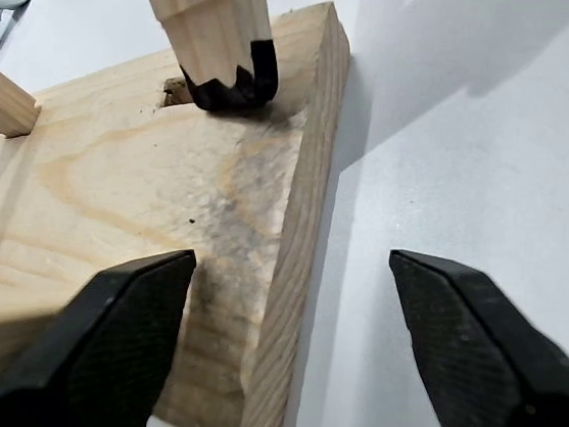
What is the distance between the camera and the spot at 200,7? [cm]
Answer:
10.2 centimetres.
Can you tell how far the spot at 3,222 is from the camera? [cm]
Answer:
16.5 centimetres.
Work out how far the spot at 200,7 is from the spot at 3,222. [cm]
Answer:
15.4 centimetres.
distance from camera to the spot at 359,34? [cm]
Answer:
15.5 centimetres.
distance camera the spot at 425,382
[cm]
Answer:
7.2 centimetres.
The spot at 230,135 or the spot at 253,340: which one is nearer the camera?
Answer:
The spot at 253,340.
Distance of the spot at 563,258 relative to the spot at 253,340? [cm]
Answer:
9.4 centimetres.
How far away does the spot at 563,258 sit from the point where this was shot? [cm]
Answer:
8.9 centimetres.
